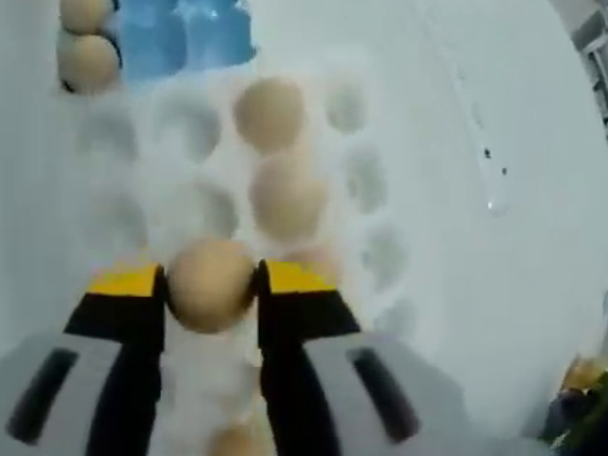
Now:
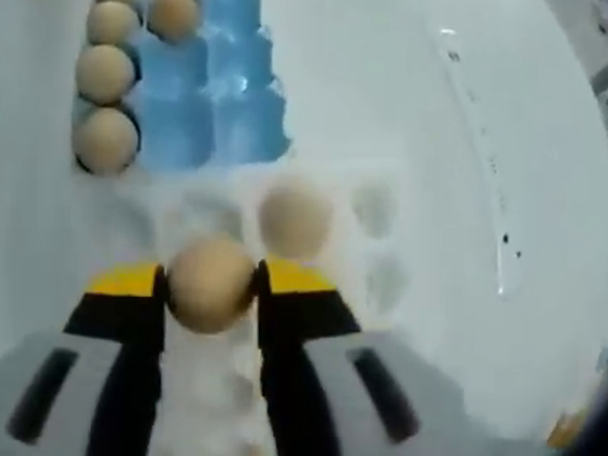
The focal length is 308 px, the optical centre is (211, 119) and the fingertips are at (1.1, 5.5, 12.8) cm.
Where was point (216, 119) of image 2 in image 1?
[188, 34]
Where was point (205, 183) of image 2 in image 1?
[181, 88]
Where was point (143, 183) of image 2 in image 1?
[125, 94]
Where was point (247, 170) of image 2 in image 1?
[220, 73]
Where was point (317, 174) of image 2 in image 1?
[286, 74]
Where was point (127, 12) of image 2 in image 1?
out of view
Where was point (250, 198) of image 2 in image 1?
[225, 98]
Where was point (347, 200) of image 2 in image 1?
[317, 99]
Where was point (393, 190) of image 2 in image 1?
[363, 91]
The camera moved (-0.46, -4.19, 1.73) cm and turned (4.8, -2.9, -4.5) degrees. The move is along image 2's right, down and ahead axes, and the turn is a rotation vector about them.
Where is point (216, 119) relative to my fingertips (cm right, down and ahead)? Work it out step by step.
Match in image 1: (188, 34)
Lens distortion: small
Without the rotation = (188, 34) rotated by (-4.8, 2.9, 4.5) degrees = (210, 60)
Disparity in y = 60 − 119 = -59 px
Pixels from centre = 60 − 119 = -59 px
Depth = (focal length × move down − pixels from centre × move ahead) / disparity = (308 × (-4.19) − (-59) × 1.73) / (-59) = (-1290.52 − (-102.07)) / (-59) = -1188.45 / (-59) = 20.1 cm
Right of the camera = (x − centre x) × depth / focal length = (216 − 211) × 20.1 / 308 = 0.3 cm
Down from the camera = (y − centre y) × depth / focal length = (119 − 119) × 20.1 / 308 = 0.0 cm
From the fingertips = (right, down, depth) − fingertips = (0.3, 0.0, 20.1) − (1.1, 5.5, 12.8) = (-0.8, -5.5, 7.3) cm
Between the fingers? no
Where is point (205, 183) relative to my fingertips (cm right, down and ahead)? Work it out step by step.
Match in image 1: (181, 88)
Lens distortion: small
Without the rotation = (181, 88) rotated by (-4.8, 2.9, 4.5) degrees = (198, 112)
Disparity in y = 112 − 183 = -71 px
Pixels from centre = 112 − 119 = -7 px
Depth = (focal length × move down − pixels from centre × move ahead) / disparity = (308 × (-4.19) − (-7) × 1.73) / (-71) = (-1290.52 − (-12.11)) / (-71) = -1278.41 / (-71) = 18.0 cm
Right of the camera = (x − centre x) × depth / focal length = (205 − 211) × 18.0 / 308 = -0.4 cm
Down from the camera = (y − centre y) × depth / focal length = (183 − 119) × 18.0 / 308 = 3.7 cm
From the fingertips = (right, down, depth) − fingertips = (-0.4, 3.7, 18.0) − (1.1, 5.5, 12.8) = (-1.5, -1.8, 5.2) cm
Between the fingers? no
